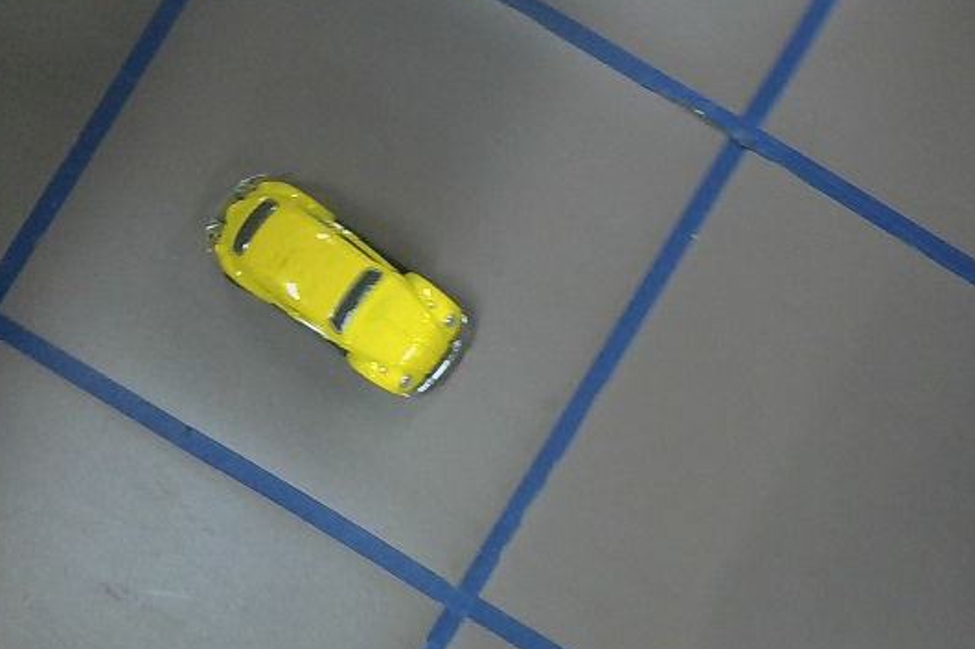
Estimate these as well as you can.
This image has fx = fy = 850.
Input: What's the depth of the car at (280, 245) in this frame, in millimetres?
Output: About 340 millimetres from the camera.
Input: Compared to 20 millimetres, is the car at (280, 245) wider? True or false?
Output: True.
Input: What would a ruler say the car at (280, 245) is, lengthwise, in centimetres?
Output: I'd say 11.4 centimetres.
